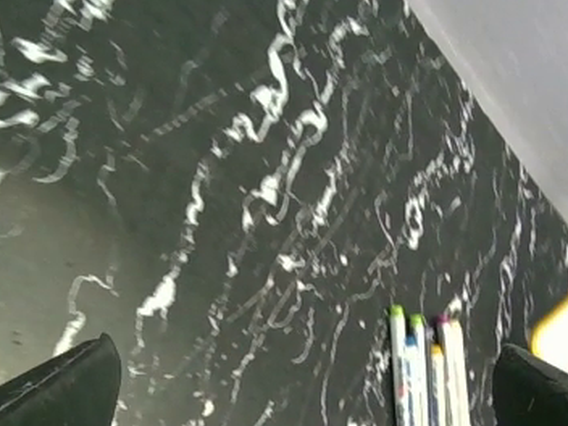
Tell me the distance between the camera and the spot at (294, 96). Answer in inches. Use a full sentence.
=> The estimated depth of the spot at (294, 96) from the camera is 17.6 inches.
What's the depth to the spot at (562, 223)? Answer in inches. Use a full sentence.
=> From the viewpoint of this photo, the spot at (562, 223) is 28.8 inches away.
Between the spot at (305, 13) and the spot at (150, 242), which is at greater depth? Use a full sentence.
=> Looking at the spot at (305, 13) and the spot at (150, 242), the one further back is the spot at (305, 13).
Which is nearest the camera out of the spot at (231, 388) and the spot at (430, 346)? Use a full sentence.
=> Of the spot at (231, 388) and the spot at (430, 346), the lower depth value goes to the spot at (231, 388).
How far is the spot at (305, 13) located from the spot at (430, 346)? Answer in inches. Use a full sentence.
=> In the real scene, the spot at (305, 13) and the spot at (430, 346) are separated by 10.6 inches, point to point.
